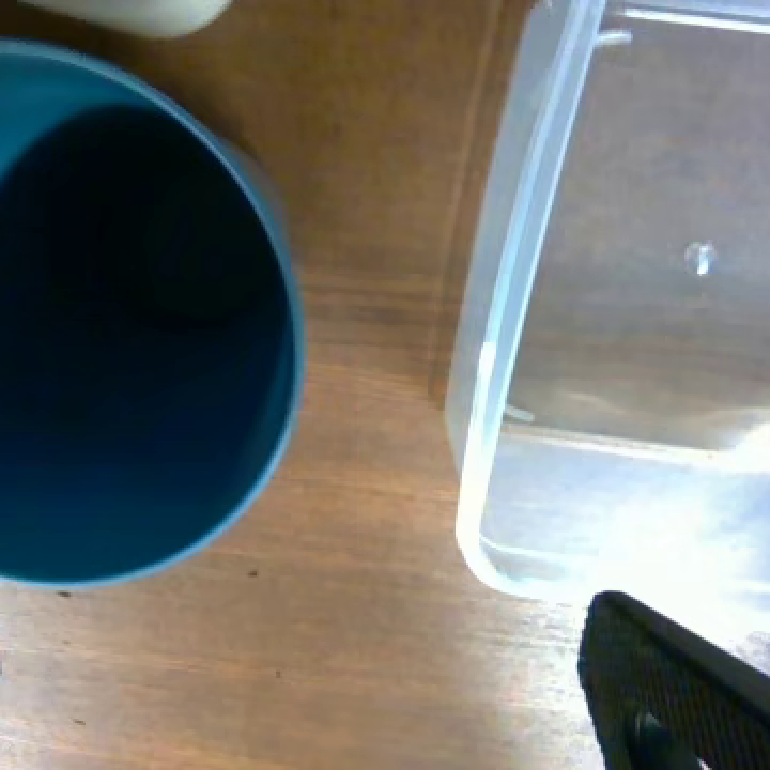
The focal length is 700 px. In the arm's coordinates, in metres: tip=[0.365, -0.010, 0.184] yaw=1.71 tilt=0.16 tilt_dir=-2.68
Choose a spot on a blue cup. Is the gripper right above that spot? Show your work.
Blue cup: at (26, 302)
Spot straight below the gripper: (314, 326)
Error right in the image ≈ -0.082 m
Error up in the image ≈ 0.023 m
Image right, in the arm's axes = (cos(yaw), sin(yaw)) = (cos(1.71), sin(1.71)) = (-0.139, 0.990)
Image up, in the arm's axes = (-sin(yaw), cos(yaw)) = (-0.990, -0.139)
Move = error right × image right + error up × image up = -0.082 × (-0.139, 0.990) + 0.023 × (-0.990, -0.139) = (-0.011, -0.084) m
New position = tip + move = (0.365, -0.010) + (-0.011, -0.084) = (0.354, -0.094) m
Distance to move = √((-0.011)² + (-0.084)²) = 0.085 m
Lined up (within 0.02 m)? 0.085 ≥ 0.02, so no
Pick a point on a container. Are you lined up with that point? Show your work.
Container: at (711, 383)
Spot straight below the gripper: (314, 326)
Error right in the image ≈ 0.161 m
Error up in the image ≈ -0.020 m
Image right, in the arm's axes = (cos(yaw), sin(yaw)) = (cos(1.71), sin(1.71)) = (-0.139, 0.990)
Image up, in the arm's axes = (-sin(yaw), cos(yaw)) = (-0.990, -0.139)
Move = error right × image right + error up × image up = 0.161 × (-0.139, 0.990) + (-0.020) × (-0.990, -0.139) = (-0.003, 0.162) m
New position = tip + move = (0.365, -0.010) + (-0.003, 0.162) = (0.362, 0.152) m
Distance to move = √((-0.003)² + 0.162²) = 0.162 m
Lined up (within 0.02 m)? 0.162 ≥ 0.02, so no
